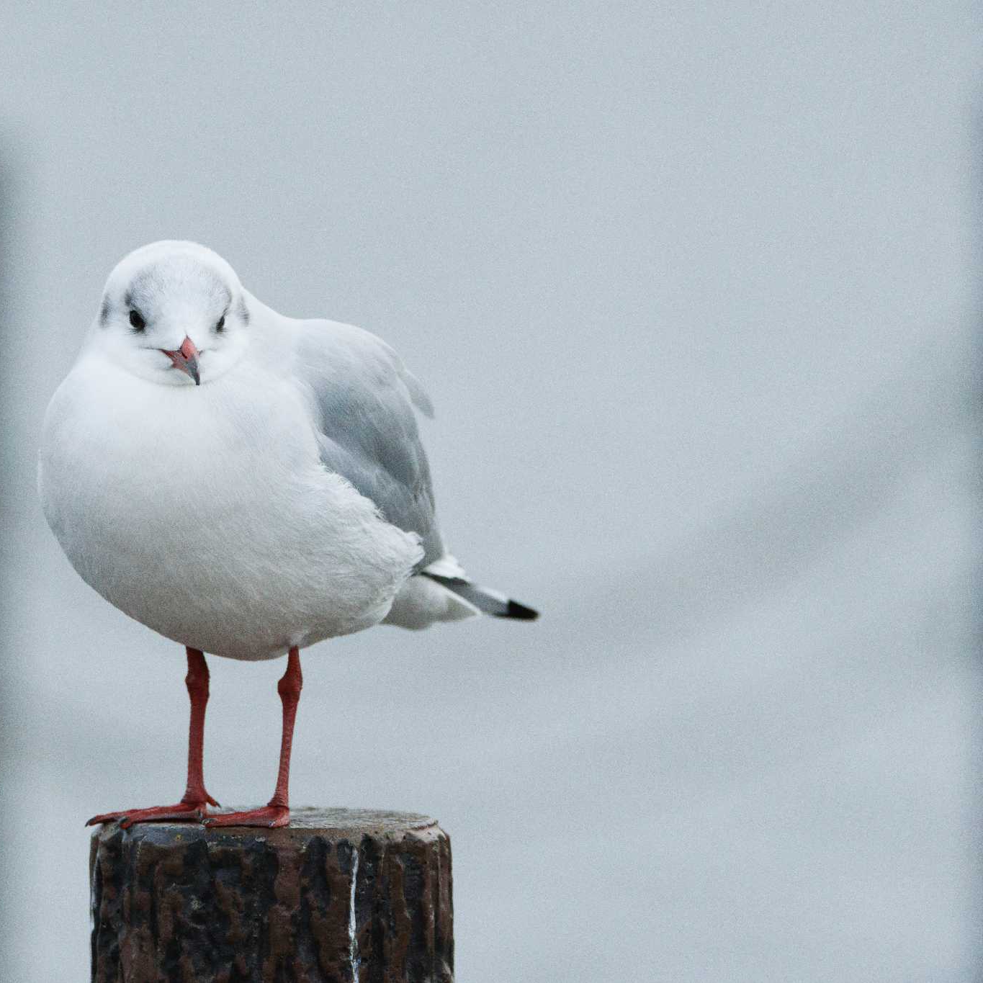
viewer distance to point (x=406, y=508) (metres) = 1.304
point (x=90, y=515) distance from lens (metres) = 1.181
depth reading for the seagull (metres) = 1.179
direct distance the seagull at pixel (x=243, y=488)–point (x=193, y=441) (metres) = 0.029
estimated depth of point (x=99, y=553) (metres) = 1.186
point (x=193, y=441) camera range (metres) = 1.173
